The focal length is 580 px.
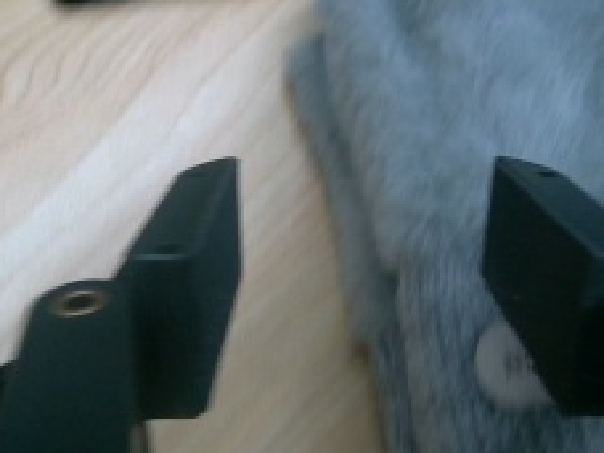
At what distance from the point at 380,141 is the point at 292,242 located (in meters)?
0.041

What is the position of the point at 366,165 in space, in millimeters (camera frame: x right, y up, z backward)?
(20, 18, -171)

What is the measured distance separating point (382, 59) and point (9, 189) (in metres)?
0.119

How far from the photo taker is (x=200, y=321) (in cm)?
7.9

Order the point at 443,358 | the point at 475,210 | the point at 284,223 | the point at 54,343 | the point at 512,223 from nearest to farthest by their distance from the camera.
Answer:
the point at 54,343 < the point at 512,223 < the point at 443,358 < the point at 475,210 < the point at 284,223

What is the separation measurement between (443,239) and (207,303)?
3.32 inches

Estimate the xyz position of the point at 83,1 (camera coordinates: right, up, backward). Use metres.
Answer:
(-0.076, 0.078, -0.201)

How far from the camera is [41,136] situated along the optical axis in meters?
0.178

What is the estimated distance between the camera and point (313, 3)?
0.725 feet

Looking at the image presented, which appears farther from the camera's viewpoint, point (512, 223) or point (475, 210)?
point (475, 210)

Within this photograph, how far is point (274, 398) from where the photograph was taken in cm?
15.9

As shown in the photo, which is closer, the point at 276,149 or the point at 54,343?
the point at 54,343

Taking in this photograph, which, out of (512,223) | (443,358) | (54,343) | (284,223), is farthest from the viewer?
(284,223)

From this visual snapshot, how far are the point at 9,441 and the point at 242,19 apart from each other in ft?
0.604

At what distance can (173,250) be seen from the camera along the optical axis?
7.9 cm

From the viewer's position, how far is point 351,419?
0.160 metres

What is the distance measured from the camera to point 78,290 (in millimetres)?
76

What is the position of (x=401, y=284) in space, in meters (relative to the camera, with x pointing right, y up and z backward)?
(0.027, -0.016, -0.155)

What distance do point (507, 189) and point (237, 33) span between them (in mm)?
138

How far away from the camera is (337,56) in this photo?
19.1cm

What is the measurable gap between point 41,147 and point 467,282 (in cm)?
13.0

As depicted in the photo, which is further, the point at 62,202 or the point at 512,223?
the point at 62,202

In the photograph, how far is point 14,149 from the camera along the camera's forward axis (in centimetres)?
17.4
